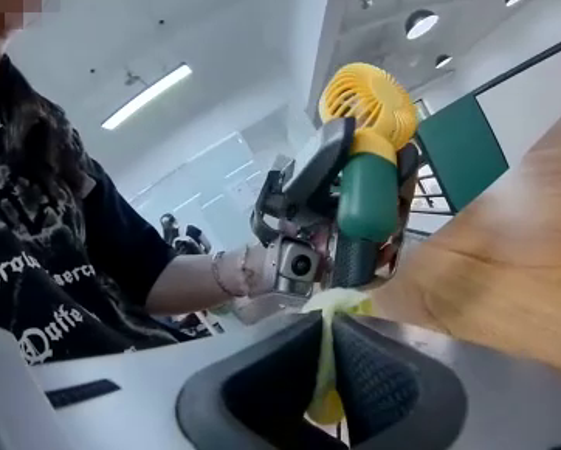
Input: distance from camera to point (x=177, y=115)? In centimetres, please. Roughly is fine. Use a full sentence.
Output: The distance from the camera to point (x=177, y=115) is 362 cm.
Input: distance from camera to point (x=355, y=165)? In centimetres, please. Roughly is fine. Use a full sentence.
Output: The distance from the camera to point (x=355, y=165) is 13 cm.
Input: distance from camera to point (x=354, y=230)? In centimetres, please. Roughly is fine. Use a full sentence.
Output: The distance from the camera to point (x=354, y=230) is 13 cm.
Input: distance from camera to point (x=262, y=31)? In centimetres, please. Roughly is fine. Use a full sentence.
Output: The distance from the camera to point (x=262, y=31) is 290 cm.
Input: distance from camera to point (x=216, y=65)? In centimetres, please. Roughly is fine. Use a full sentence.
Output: The distance from the camera to point (x=216, y=65) is 321 cm.
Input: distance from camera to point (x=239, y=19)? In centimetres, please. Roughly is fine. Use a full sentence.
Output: The distance from the camera to point (x=239, y=19) is 258 cm.
